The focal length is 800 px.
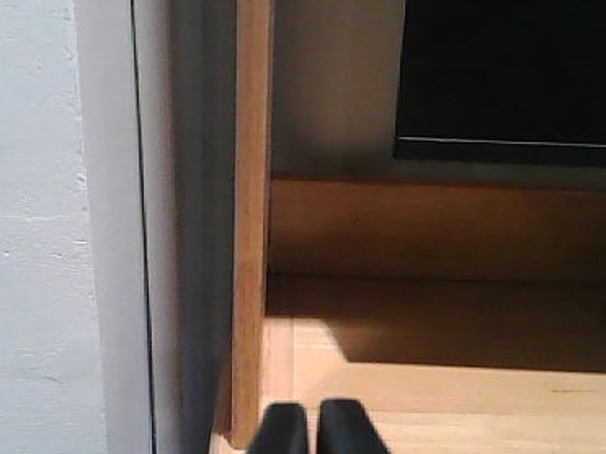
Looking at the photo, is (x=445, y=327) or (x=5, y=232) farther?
(x=445, y=327)

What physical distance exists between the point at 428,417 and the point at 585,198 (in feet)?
0.787

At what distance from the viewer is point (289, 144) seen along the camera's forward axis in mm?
622

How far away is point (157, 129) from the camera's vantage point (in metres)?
0.457

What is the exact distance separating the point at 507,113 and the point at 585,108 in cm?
4.0

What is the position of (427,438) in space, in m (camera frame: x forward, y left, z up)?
(0.442, -0.068, -0.117)

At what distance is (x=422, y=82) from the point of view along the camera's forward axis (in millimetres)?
417

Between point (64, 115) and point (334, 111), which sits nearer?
point (64, 115)

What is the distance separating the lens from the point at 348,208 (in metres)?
0.613

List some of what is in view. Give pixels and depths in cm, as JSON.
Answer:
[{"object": "brown side panel", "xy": [252, 160], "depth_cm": 36.9}]

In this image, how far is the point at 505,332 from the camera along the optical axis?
56.2 cm

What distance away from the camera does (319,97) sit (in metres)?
0.609

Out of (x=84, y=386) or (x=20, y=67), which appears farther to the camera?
(x=84, y=386)

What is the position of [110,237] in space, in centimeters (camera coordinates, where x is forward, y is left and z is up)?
(36.5, 8.7, -0.5)

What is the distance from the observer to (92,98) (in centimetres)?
34.8

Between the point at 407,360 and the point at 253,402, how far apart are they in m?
0.138

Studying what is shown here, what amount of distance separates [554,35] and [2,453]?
34.2cm

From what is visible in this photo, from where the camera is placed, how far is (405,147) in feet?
1.411
